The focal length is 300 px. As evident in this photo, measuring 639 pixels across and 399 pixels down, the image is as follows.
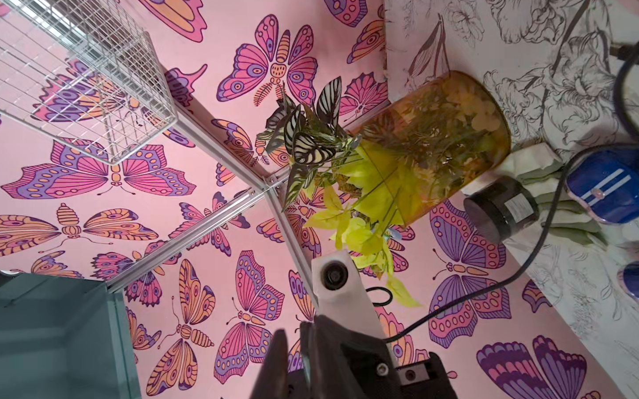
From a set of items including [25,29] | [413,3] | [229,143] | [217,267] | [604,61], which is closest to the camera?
[604,61]

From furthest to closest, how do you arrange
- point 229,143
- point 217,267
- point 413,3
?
point 217,267 > point 229,143 > point 413,3

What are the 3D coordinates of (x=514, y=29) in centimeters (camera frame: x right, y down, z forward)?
(18.6, -15.3, 29.0)

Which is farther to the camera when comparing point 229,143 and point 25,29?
point 229,143

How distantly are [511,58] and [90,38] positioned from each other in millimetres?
465

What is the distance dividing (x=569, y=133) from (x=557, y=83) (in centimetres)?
5.2

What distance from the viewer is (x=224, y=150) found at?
1.980 ft

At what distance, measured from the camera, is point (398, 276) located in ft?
2.360

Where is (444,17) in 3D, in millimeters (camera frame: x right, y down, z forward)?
(155, -214, 372)

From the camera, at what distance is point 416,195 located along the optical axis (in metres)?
0.400

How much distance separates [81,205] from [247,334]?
472mm

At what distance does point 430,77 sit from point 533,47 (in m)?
0.216

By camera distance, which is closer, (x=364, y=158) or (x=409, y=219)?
(x=364, y=158)

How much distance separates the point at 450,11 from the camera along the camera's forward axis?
35.5cm

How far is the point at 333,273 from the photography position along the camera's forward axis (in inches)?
9.39

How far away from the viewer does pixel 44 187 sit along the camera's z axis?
499 millimetres

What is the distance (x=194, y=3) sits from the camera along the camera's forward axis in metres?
0.379

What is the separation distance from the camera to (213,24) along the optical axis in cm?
41.6

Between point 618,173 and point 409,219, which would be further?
point 409,219

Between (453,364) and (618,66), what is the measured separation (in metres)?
0.587

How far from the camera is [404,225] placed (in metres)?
0.425

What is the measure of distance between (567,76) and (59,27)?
0.505 meters

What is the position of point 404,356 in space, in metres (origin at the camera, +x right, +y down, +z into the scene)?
(0.179, 0.312, 0.679)
